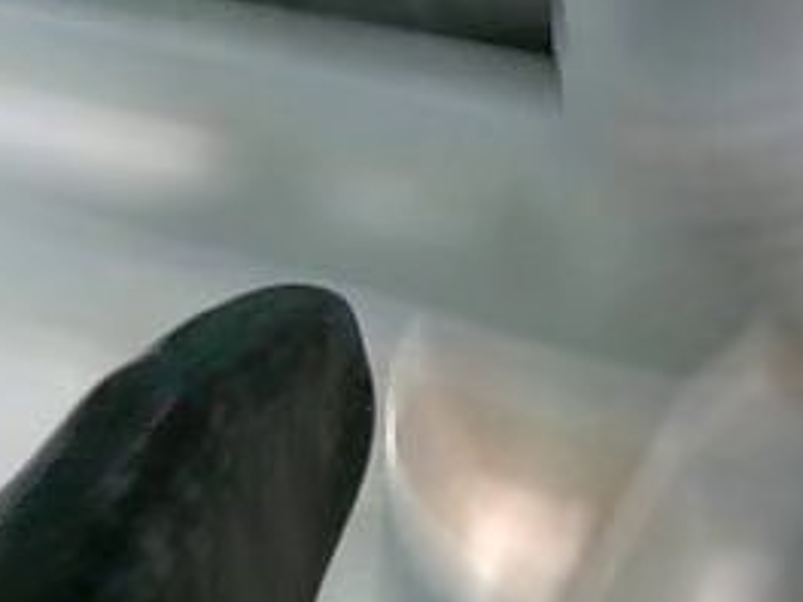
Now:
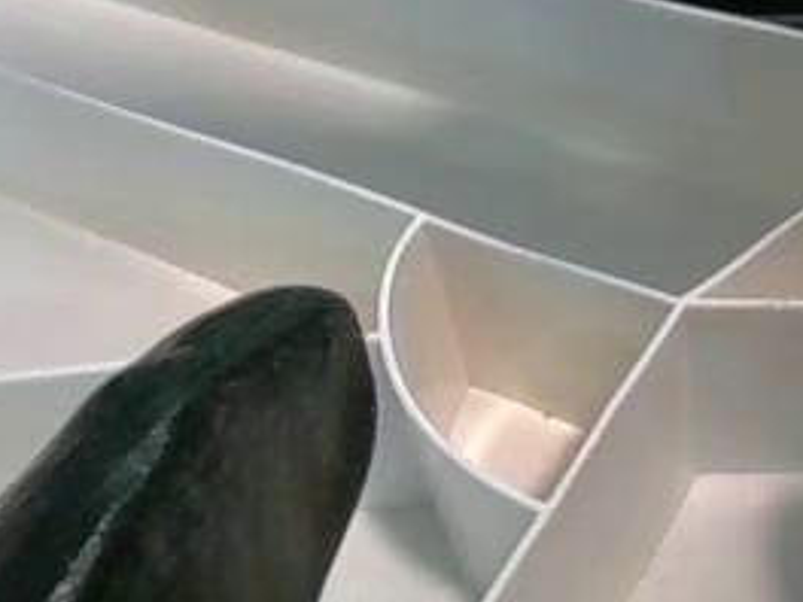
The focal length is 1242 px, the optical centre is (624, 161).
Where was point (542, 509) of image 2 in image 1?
out of view
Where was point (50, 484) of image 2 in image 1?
on the gripper
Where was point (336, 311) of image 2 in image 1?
on the gripper
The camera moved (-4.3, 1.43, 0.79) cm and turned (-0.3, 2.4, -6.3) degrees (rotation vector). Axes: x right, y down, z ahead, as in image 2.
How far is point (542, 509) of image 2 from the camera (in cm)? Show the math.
In image 1: out of view, so can't triangulate
Estimated depth ≈ 13.3 cm
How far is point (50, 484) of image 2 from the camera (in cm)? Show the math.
In image 1: it moves with the camera, so can't triangulate
Estimated depth ≈ 6.9 cm
